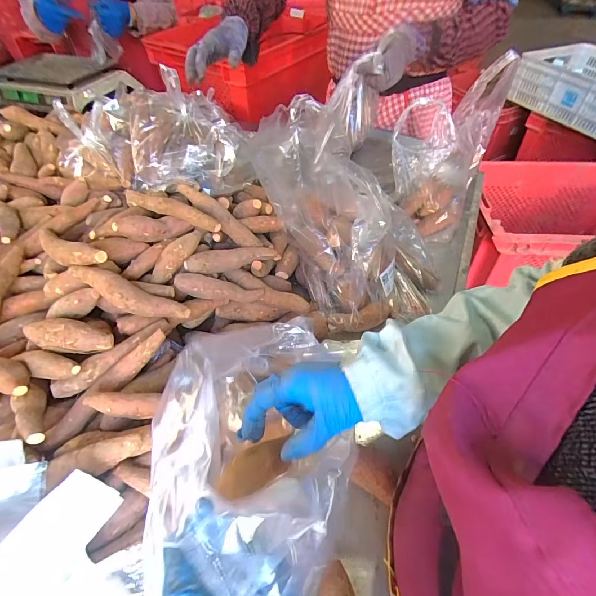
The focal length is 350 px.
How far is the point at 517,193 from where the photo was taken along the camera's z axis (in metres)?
1.397

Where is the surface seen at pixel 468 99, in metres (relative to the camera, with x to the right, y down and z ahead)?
(0.347, -0.404, 0.705)

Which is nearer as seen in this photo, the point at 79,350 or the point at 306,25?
the point at 79,350

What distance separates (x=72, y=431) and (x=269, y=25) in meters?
1.014

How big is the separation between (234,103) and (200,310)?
38.47 inches

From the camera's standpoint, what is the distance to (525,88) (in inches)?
65.70

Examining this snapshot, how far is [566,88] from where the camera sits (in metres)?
1.494

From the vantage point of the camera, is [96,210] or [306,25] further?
[306,25]

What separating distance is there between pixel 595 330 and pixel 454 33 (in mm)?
894

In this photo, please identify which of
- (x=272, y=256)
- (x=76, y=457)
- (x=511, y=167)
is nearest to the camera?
(x=76, y=457)

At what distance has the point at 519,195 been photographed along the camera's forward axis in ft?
4.607

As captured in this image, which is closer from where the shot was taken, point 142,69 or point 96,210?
point 96,210

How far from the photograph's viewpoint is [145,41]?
3.482 feet

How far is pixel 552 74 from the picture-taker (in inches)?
62.10

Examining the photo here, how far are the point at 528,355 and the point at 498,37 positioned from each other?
3.190 feet

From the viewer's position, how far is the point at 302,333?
315mm

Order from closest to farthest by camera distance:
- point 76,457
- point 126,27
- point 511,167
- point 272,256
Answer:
point 76,457 → point 272,256 → point 126,27 → point 511,167

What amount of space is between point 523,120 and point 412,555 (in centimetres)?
224.6

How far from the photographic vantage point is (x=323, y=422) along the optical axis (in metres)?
0.296

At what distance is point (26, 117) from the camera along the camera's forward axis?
30.24 inches

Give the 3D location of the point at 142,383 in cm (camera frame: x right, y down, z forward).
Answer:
(-19.3, 10.7, 43.1)

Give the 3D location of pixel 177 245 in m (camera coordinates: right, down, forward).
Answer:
(-0.182, -0.079, 0.522)

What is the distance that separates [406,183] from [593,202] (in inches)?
47.39
